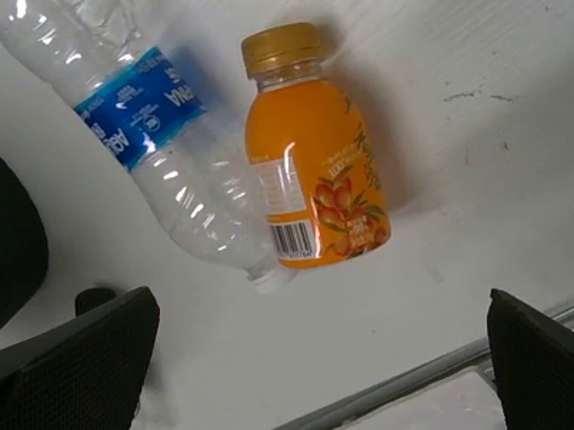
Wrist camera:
Would it be false to say the orange bottle near [313, 176] is to the right of the blue-labelled bottle near [130, 112] from the camera's view? No.
If the blue-labelled bottle near [130, 112] and the orange bottle near [313, 176] swapped places, would the blue-labelled bottle near [130, 112] end up farther left in the picture? No.
